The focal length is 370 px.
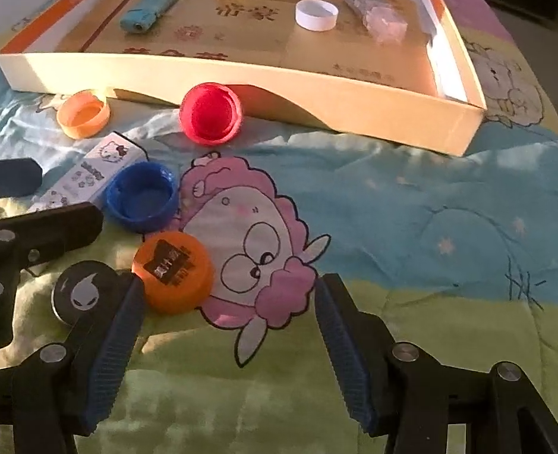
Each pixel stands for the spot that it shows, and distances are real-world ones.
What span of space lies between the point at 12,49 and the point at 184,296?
21.5 centimetres

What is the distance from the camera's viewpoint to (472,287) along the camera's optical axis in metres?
0.140

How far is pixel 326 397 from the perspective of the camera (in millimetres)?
117

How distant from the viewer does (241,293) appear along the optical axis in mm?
136

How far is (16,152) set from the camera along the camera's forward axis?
0.168 meters

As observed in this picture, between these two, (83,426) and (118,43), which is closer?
(83,426)

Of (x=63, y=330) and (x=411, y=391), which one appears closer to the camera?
(x=411, y=391)

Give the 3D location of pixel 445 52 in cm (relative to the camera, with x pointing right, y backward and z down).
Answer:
(11.7, -21.0, -11.3)

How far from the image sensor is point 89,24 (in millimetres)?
234

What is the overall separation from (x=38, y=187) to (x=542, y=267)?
253 mm

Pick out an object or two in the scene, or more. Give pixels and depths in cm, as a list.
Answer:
- shallow cardboard tray (299, 99): 16.8 cm
- blue cap (142, 197): 15.2 cm
- black round lid (82, 293): 11.9 cm
- black label (175, 272): 12.7 cm

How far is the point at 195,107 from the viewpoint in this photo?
16.8 centimetres

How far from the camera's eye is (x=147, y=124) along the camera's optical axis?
0.177m

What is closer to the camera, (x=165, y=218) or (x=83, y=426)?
(x=83, y=426)

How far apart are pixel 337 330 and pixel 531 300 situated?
4.23 inches

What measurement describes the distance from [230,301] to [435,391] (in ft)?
0.275

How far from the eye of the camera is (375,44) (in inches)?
8.92

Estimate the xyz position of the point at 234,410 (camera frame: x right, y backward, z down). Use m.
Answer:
(-0.013, -0.113, 0.062)
